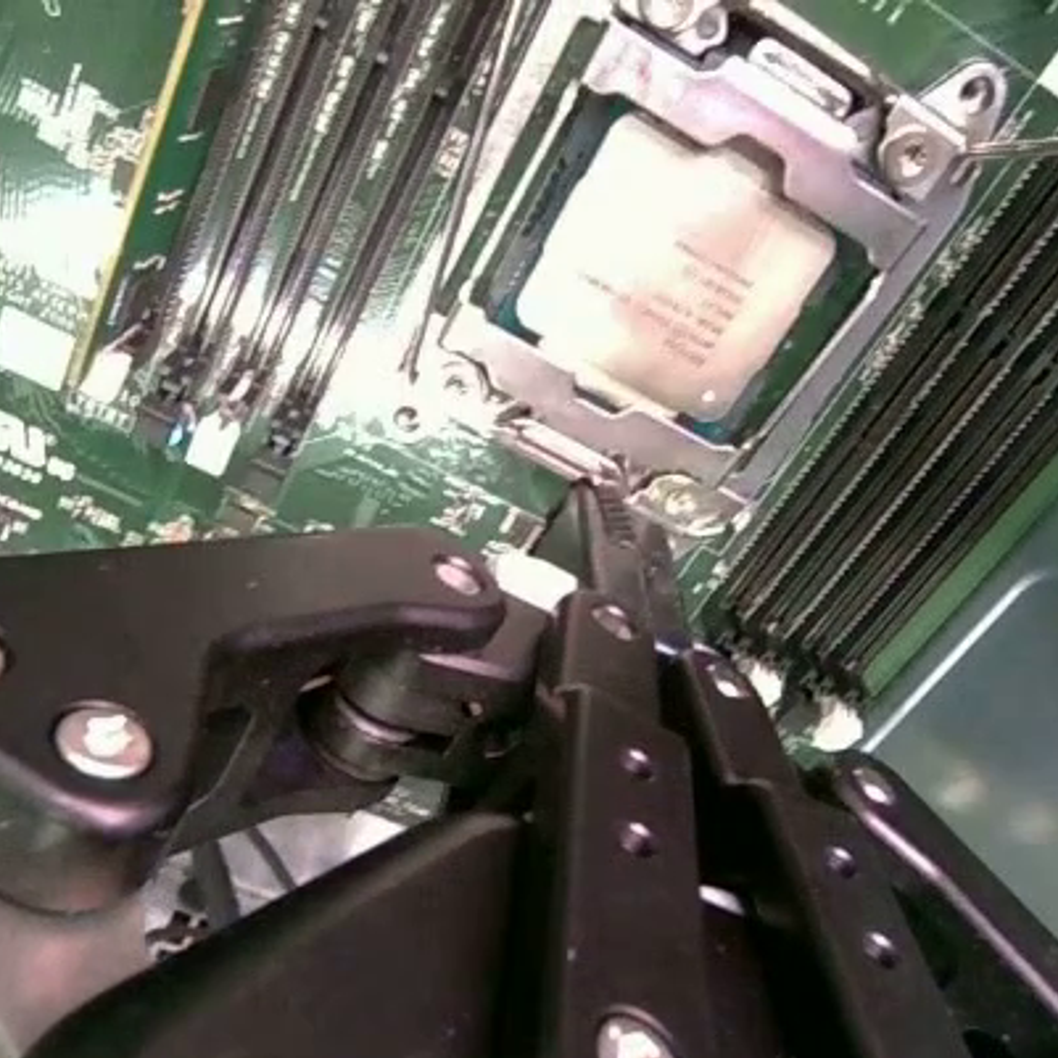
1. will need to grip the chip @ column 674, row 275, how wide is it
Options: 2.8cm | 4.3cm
4.3cm
